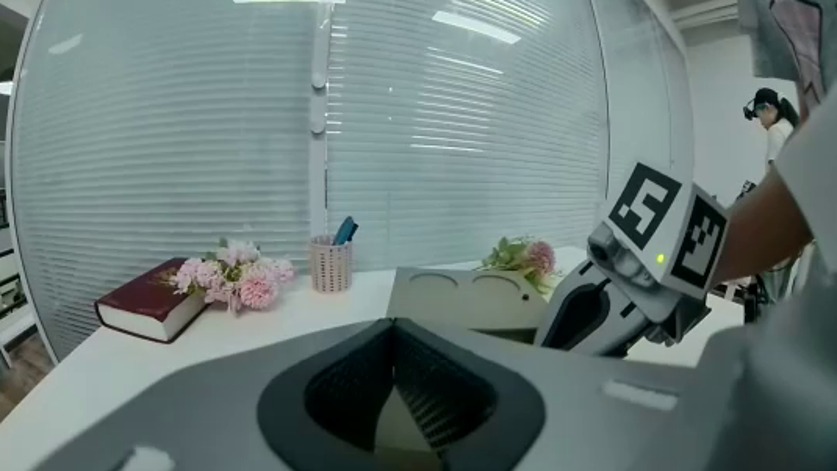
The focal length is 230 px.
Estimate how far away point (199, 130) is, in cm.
40.3
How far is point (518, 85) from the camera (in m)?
0.62
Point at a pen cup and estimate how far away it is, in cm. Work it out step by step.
Position in the image: (332, 265)
Endpoints: (310, 263), (351, 263)
Size in the image = 351 − 310 = 41 px
True size ≈ 7.7 cm
Depth = focal length × true size / size in the image = 230 × 7.7 / 41 = 43.2 cm
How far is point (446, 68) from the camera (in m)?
0.55
